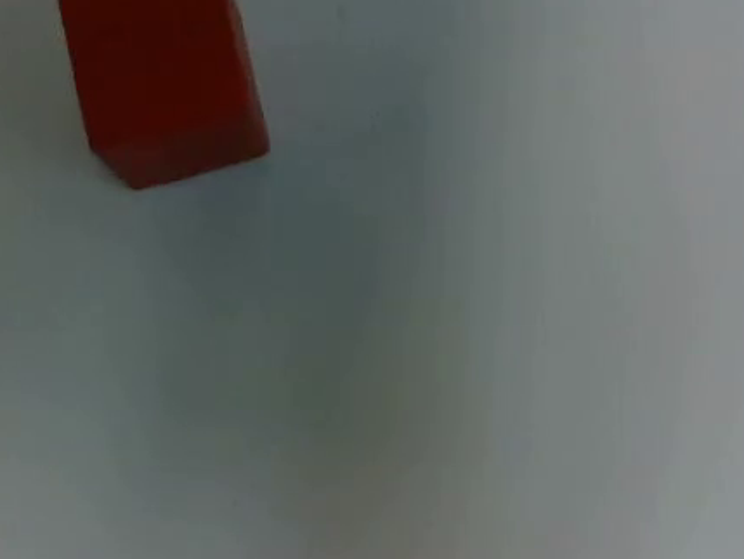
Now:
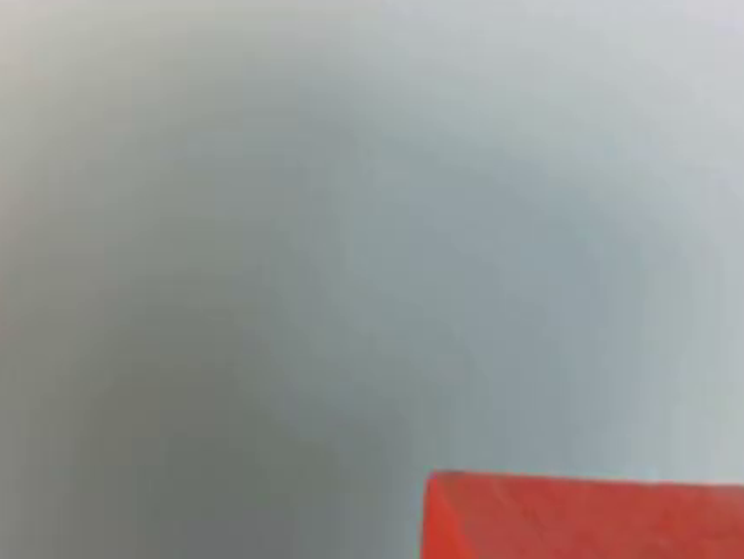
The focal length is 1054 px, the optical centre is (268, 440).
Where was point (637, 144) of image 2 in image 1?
out of view
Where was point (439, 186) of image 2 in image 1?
out of view
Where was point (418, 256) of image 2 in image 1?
out of view
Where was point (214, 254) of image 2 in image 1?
out of view
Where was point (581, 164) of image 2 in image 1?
out of view
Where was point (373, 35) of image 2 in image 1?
out of view
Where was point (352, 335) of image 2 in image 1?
out of view
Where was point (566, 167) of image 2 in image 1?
out of view
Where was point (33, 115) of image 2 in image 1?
out of view
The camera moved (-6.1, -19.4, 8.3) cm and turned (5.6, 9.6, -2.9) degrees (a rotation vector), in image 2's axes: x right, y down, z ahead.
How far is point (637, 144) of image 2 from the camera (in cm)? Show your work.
Match in image 1: out of view, so can't triangulate
Estimated depth: about 30.8 cm
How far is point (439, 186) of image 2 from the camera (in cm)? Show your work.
Match in image 1: out of view, so can't triangulate
Estimated depth: about 30.5 cm
